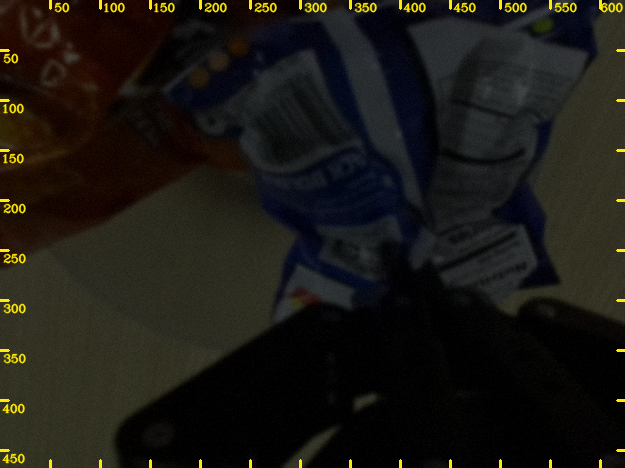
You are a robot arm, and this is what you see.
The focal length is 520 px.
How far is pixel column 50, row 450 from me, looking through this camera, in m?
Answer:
Depth: 0.337 m.
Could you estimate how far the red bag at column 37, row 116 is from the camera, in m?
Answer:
I'd say 0.136 m.
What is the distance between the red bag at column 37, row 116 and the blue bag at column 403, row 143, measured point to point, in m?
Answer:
0.099 m or so.
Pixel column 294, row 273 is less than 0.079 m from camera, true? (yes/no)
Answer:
No
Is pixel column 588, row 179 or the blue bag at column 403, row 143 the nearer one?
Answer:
That's the blue bag at column 403, row 143.
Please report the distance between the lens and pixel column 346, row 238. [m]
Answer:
That's 0.163 m.
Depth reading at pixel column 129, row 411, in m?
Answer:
0.326 m, roughly.
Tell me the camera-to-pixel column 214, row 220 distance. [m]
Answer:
Roughly 0.269 m from the viewpoint.
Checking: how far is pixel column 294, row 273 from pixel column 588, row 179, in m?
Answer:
Best guess: 0.187 m.
